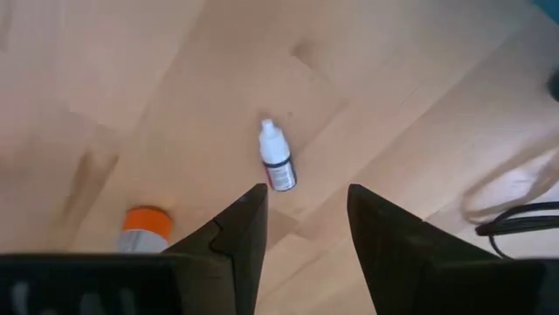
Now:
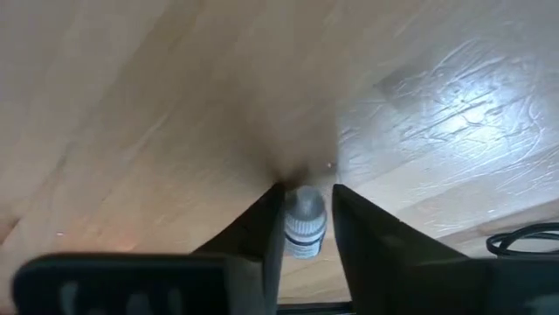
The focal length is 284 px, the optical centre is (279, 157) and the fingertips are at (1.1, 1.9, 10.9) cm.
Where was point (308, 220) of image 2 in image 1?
[270, 139]
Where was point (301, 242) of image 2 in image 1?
[273, 164]
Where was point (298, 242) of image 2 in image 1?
[270, 165]
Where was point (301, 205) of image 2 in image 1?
[265, 128]
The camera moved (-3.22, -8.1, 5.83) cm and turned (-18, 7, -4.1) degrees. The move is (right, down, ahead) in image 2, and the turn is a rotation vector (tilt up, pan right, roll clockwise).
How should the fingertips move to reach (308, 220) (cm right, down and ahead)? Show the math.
Match in image 1: (270, 139)
Lens distortion: small
Corrected for the turn = (270, 139) rotated by (18, -7, 4.1) degrees = (238, 42)
Parallax in y = 42 − 220 = -178 px
Pixels from centre = 42 − 157 = -115 px
Depth = (focal length × move down − pixels from centre × move ahead) ÷ parallax = (284 × (-8.1) − (-115) × 5.83) ÷ (-178) = (-2300.4 − (-670.45)) ÷ (-178) = -1629.95 ÷ (-178) = 9.2 cm
Right of the camera = (x − centre x) × depth ÷ focal length = (308 − 279) × 9.2 ÷ 284 = 0.9 cm
Down from the camera = (y − centre y) × depth ÷ focal length = (220 − 157) × 9.2 ÷ 284 = 2.0 cm
Offset = (right, down, depth) − fingertips = (0.9, 2.0, 9.2) − (1.1, 1.9, 10.9) = (-0.2, 0.1, -1.7) cm
Between the fingers? yes
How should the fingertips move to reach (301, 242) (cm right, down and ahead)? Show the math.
Match in image 1: (273, 164)
Lens distortion: small
Corrected for the turn = (273, 164) rotated by (18, -7, 4.1) degrees = (240, 70)
Parallax in y = 70 − 242 = -172 px
Pixels from centre = 70 − 157 = -87 px
Depth = (focal length × move down − pixels from centre × move ahead) ÷ parallax = (284 × (-8.1) − (-87) × 5.83) ÷ (-172) = (-2300.4 − (-507.21)) ÷ (-172) = -1793.19 ÷ (-172) = 10.4 cm
Right of the camera = (x − centre x) × depth ÷ focal length = (301 − 279) × 10.4 ÷ 284 = 0.8 cm
Down from the camera = (y − centre y) × depth ÷ focal length = (242 − 157) × 10.4 ÷ 284 = 3.1 cm
Offset = (right, down, depth) − fingertips = (0.8, 3.1, 10.4) − (1.1, 1.9, 10.9) = (-0.3, 1.2, -0.5) cm
Between the fingers? maybe
